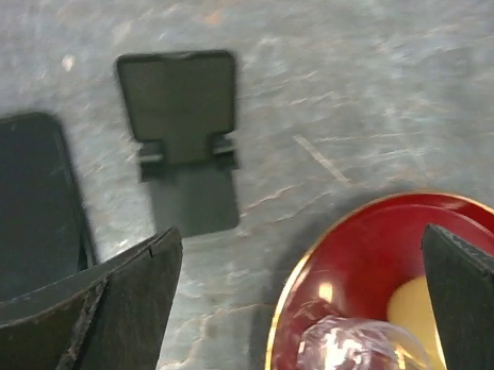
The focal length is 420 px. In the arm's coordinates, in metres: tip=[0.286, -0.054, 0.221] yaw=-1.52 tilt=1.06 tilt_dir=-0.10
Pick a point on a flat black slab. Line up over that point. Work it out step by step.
Flat black slab: at (18, 203)
Going straight down, the gripper lands at: (240, 246)
Gap right in the picture ~ -0.169 m
Gap up in the picture ~ 0.032 m
Picture right, in the arm's axes = (cos(yaw), sin(yaw)) = (cos(-1.52), sin(-1.52)) = (0.051, -0.999)
Picture up, in the arm's axes = (-sin(yaw), cos(yaw)) = (0.999, 0.051)
Move = gap right * picture right + gap up * picture up = -0.169 * (0.051, -0.999) + 0.032 * (0.999, 0.051) = (0.023, 0.170) m
New position = tip + move = (0.286, -0.054) + (0.023, 0.170) = (0.309, 0.116) m
Distance to move = sqrt(0.023**2 + 0.170**2) = 0.172 m
Lined up before moving (within 0.02 m)? 0.172 >= 0.02, so no
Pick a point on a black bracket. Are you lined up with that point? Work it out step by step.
Black bracket: at (183, 134)
Going straight down, the gripper lands at: (240, 246)
Gap right in the picture ~ -0.047 m
Gap up in the picture ~ 0.072 m
Picture right, in the arm's axes = (cos(yaw), sin(yaw)) = (cos(-1.52), sin(-1.52)) = (0.051, -0.999)
Picture up, in the arm's axes = (-sin(yaw), cos(yaw)) = (0.999, 0.051)
Move = gap right * picture right + gap up * picture up = -0.047 * (0.051, -0.999) + 0.072 * (0.999, 0.051) = (0.070, 0.051) m
New position = tip + move = (0.286, -0.054) + (0.070, 0.051) = (0.356, -0.003) m
Distance to move = sqrt(0.070**2 + 0.051**2) = 0.087 m
Lined up (within 0.02 m)? 0.087 >= 0.02, so no
